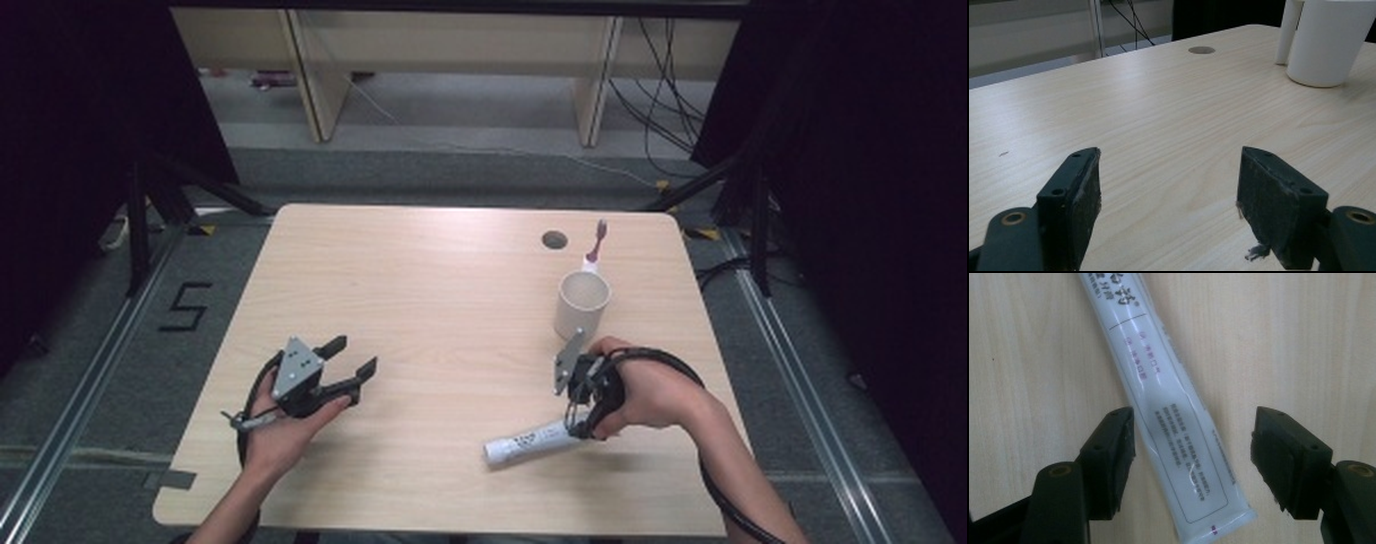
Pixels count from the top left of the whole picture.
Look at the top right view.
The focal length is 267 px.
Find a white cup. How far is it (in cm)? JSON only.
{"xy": [1331, 39], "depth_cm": 29.5}
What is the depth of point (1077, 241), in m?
0.07
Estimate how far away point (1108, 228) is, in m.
0.17
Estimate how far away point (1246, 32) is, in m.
0.57
